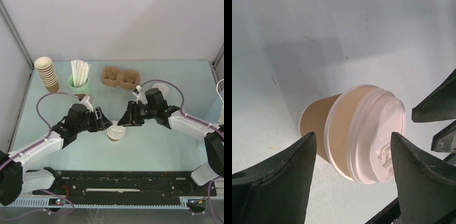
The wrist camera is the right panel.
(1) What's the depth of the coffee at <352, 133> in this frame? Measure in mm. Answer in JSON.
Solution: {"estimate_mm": 152}
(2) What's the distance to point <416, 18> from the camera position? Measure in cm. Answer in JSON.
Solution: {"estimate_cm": 36.1}
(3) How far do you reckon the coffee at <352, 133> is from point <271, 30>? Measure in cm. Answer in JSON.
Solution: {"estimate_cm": 15.1}
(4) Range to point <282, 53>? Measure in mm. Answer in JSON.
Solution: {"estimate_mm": 227}
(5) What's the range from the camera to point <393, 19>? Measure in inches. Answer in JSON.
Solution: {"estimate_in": 12.8}
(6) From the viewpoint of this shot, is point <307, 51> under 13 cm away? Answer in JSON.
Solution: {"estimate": false}
